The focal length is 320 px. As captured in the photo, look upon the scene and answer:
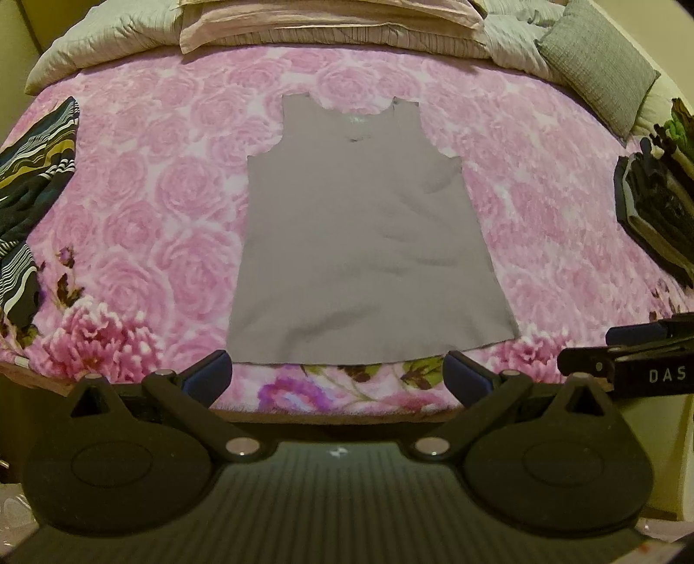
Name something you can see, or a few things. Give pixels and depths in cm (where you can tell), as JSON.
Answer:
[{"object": "grey cushion", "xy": [598, 60]}, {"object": "pink rose-patterned bed cover", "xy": [143, 208], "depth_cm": 45.6}, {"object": "striped dark garment", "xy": [31, 191]}]

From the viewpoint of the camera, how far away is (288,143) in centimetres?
51.9

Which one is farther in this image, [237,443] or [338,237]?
[338,237]

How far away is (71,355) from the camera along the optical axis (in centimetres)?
35.0

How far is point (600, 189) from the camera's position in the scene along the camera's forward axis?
21.93 inches

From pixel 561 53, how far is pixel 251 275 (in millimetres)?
1053

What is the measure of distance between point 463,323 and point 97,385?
1.389 ft

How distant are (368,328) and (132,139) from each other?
59.4 cm

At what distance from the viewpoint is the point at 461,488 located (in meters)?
0.049

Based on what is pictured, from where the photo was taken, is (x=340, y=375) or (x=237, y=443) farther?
(x=340, y=375)

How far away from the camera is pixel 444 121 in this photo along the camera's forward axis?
1.894ft

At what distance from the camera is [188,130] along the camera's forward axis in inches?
20.50

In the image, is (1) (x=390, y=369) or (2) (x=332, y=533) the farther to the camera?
(1) (x=390, y=369)

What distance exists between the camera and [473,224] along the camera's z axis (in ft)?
1.573

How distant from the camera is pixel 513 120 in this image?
0.611 m

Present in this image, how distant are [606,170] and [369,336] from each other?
77.4cm

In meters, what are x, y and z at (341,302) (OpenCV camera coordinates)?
(-0.002, 0.017, 0.420)

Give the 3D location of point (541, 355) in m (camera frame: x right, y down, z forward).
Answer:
(0.293, 0.098, 0.404)
